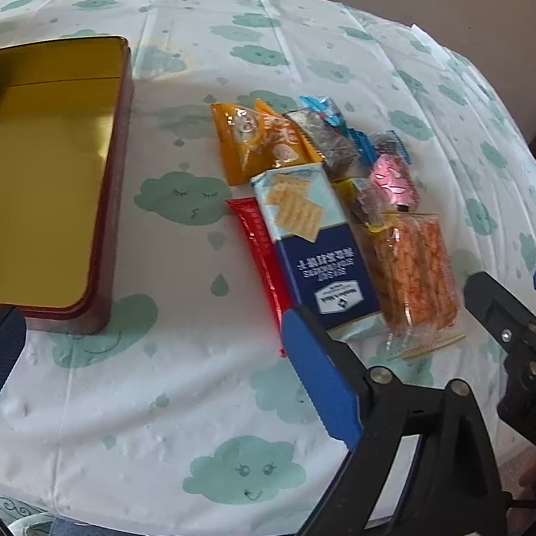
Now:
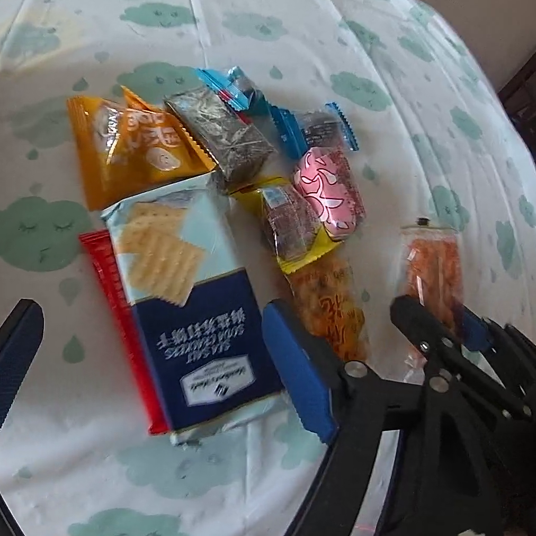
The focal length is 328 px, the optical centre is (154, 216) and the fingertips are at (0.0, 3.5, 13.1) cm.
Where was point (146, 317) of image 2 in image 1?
[288, 248]
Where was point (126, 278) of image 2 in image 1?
[273, 222]
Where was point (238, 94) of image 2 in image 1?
[332, 115]
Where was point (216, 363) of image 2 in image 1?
[337, 283]
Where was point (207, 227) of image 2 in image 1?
[324, 194]
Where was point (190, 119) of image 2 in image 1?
[303, 128]
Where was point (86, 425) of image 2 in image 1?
[226, 350]
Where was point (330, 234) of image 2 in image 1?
[398, 212]
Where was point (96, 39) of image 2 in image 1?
[214, 67]
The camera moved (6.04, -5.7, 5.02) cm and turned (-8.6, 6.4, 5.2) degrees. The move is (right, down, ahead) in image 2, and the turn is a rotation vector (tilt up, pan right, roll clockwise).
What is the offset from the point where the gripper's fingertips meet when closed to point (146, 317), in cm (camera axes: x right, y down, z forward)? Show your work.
Match in image 1: (288, 248)
Lens distortion: small
With the camera's turn undone = (288, 248) rotated by (8.6, -6.4, -5.2) degrees = (247, 188)
Disparity in y = 188 - 317 = -129 px
Pixels from centre = 188 - 216 = -28 px
Depth = (focal length · move down - pixels from centre · move ahead) / disparity = (328 · (-5.7) - (-28) · 5.02) / (-129) = (-1869.6 - (-140.56)) / (-129) = -1729.04 / (-129) = 13.4 cm
Right of the camera ≈ -0.4 cm
Down from the camera ≈ 4.3 cm
From the fingertips = (right, down, depth) - fingertips = (-0.4, 4.3, 13.4) - (0.0, 3.5, 13.1) = (-0.4, 0.8, 0.3) cm
Between the fingers? yes
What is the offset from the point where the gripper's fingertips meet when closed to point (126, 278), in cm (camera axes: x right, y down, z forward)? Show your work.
Match in image 1: (273, 222)
Lens distortion: small
With the camera's turn undone = (273, 222) rotated by (8.6, -6.4, -5.2) degrees = (232, 164)
Disparity in y = 164 - 278 = -114 px
Pixels from centre = 164 - 216 = -52 px
Depth = (focal length · move down - pixels from centre · move ahead) / disparity = (328 · (-5.7) - (-52) · 5.02) / (-114) = (-1869.6 - (-261.04)) / (-114) = -1608.56 / (-114) = 14.1 cm
Right of the camera = (x - centre x) · depth / focal length = (126 - 154) · 14.1 / 328 = -1.2 cm
Down from the camera = (y - centre y) · depth / focal length = (278 - 216) · 14.1 / 328 = 2.7 cm
From the fingertips = (right, down, depth) - fingertips = (-1.2, 2.7, 14.1) - (0.0, 3.5, 13.1) = (-1.2, -0.8, 1.0) cm
Between the fingers? maybe
